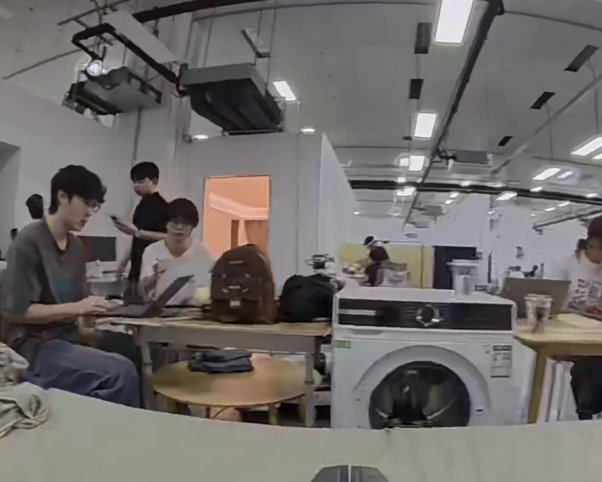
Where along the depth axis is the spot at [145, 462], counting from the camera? I'd estimate 2.1 ft.
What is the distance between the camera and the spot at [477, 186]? 24.3 ft, roughly.
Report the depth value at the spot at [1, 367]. About 2.6 ft.
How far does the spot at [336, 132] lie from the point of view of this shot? Roughly 26.0 ft from the viewpoint.
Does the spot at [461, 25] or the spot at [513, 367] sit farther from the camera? The spot at [461, 25], it's more distant.
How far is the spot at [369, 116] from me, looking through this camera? 25.1 ft.
